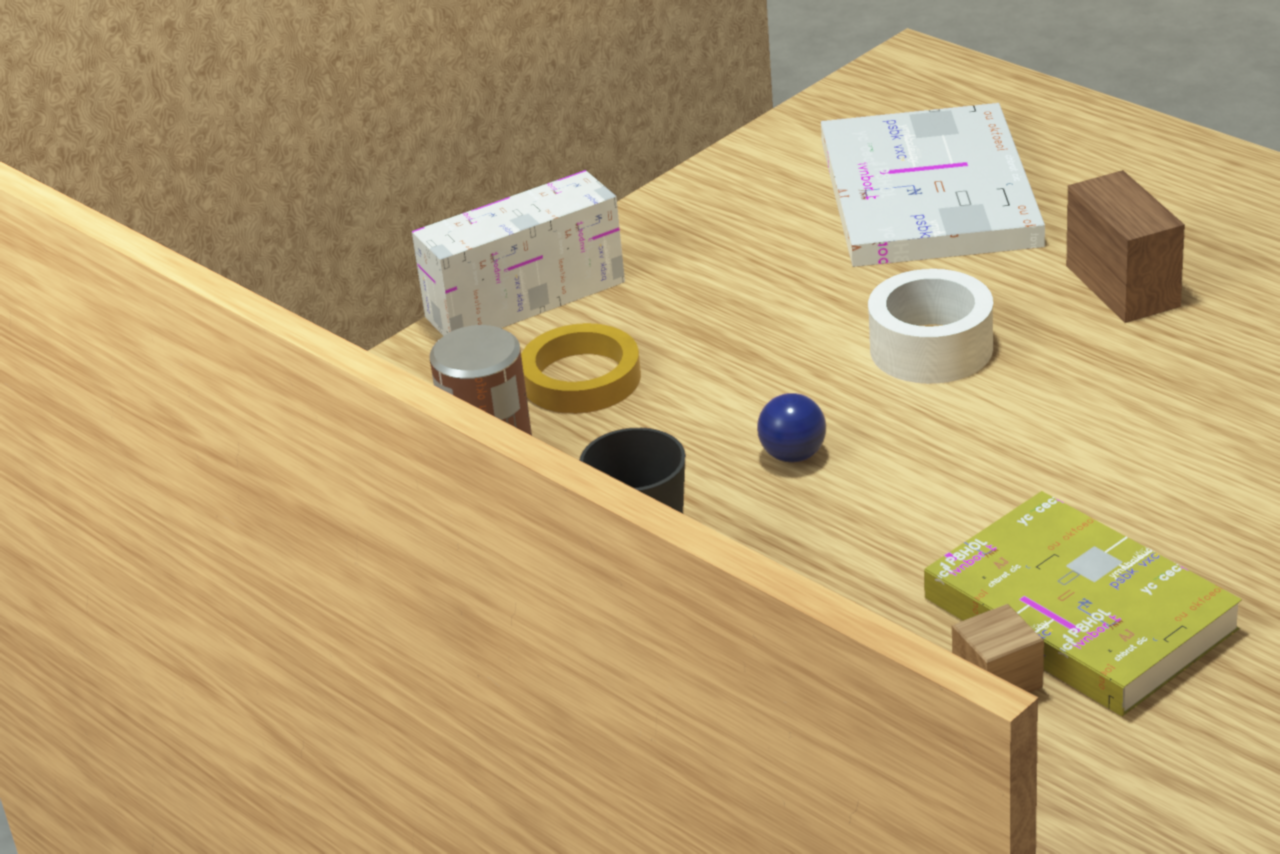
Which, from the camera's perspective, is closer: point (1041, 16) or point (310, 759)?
point (310, 759)

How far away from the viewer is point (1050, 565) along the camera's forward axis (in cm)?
188.1

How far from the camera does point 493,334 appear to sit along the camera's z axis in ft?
6.726

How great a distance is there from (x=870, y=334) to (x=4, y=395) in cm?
77.4

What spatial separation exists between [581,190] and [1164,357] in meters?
0.536

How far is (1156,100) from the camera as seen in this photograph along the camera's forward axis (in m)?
3.775

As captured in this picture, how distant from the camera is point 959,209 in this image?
7.585 ft

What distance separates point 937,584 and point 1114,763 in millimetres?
210

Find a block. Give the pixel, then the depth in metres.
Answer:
[1002,647], 1.782 metres

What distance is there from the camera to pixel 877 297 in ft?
7.090

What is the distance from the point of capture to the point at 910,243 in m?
2.282

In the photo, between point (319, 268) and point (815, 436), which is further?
point (319, 268)

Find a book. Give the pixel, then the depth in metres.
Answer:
(1087, 599), 1.846 metres

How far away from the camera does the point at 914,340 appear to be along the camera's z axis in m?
2.111

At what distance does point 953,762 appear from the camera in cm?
114.1

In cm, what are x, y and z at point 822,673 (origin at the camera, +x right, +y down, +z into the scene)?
(8.6, 11.6, 118.1)

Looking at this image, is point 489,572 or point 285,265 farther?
point 285,265

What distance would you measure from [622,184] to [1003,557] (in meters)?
0.978

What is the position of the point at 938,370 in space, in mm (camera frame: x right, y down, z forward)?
(252, -48, 2125)
